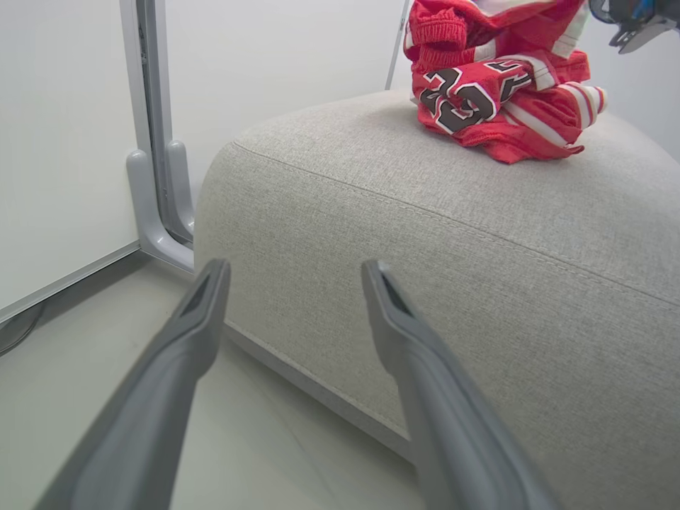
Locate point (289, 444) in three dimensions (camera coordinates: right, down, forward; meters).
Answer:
(-0.066, 0.247, 0.449)

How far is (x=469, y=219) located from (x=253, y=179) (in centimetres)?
20.2

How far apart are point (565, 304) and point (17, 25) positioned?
59.1 centimetres

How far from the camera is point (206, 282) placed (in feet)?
0.30

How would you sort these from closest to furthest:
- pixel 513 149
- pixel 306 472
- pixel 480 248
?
pixel 480 248 < pixel 513 149 < pixel 306 472

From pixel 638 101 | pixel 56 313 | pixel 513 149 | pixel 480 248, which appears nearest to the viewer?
pixel 480 248

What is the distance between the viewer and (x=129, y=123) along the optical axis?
501 mm

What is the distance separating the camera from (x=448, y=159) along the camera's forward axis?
0.32 metres

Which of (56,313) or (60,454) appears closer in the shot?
(60,454)

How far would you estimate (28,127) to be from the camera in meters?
0.38

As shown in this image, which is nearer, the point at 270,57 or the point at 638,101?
the point at 270,57

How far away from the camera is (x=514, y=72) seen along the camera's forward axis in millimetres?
303

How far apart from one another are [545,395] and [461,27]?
31.4cm

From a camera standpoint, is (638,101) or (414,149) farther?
(638,101)

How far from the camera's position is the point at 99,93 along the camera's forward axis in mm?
441

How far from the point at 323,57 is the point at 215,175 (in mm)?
705

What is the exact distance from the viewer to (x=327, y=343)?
1.158 feet

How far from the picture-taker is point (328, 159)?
1.068 feet

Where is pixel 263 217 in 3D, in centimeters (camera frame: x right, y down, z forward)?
(-7.5, -3.7, 33.4)

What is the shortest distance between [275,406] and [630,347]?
404mm

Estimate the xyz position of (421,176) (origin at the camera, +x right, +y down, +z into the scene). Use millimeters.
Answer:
(70, -67, 301)

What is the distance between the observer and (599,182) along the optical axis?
1.029 feet

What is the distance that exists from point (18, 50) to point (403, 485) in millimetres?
686
